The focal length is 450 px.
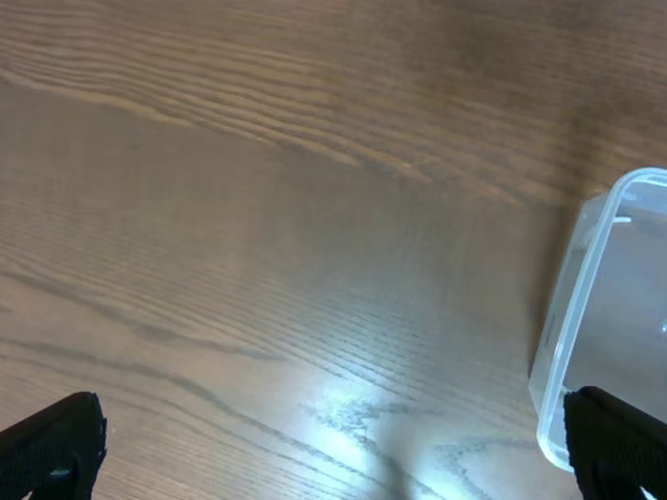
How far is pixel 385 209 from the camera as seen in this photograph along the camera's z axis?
382 mm

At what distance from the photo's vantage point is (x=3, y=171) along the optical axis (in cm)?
46.9

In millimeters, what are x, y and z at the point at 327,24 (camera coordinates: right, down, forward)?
(-5, -194, 388)

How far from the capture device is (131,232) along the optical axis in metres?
0.437

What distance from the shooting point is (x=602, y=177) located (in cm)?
34.3

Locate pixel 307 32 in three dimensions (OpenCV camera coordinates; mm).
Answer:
(-22, -189, 392)

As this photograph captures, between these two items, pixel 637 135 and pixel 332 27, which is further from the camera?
pixel 332 27

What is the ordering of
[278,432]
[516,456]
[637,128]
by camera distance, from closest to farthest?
[637,128]
[516,456]
[278,432]

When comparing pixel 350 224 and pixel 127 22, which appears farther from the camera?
pixel 127 22

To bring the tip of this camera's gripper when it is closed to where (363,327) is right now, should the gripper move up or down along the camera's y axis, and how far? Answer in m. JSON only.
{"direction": "down", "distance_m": 0.033}

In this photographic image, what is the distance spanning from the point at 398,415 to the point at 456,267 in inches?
5.41

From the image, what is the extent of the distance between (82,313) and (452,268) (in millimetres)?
359

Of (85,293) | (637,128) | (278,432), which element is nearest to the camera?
(637,128)

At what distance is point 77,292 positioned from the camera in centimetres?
45.4

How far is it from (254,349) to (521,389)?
0.761 ft

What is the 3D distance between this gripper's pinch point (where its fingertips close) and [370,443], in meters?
0.328

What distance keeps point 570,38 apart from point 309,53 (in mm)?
212

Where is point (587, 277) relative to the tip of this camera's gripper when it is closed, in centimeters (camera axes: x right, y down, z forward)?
(14.6, -1.8, 16.2)

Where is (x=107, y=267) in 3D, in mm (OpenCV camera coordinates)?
(-219, 17, 445)

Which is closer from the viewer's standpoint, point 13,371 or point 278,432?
point 278,432

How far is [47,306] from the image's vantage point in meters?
0.462

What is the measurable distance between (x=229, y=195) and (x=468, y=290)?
226mm

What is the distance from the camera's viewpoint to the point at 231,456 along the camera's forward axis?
42.3 cm

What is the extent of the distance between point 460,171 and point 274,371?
23.9 cm

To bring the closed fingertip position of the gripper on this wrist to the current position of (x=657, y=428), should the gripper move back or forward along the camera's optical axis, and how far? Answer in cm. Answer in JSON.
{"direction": "back", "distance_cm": 2.2}

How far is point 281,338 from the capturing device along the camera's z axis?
40.7cm

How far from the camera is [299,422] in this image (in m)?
0.406
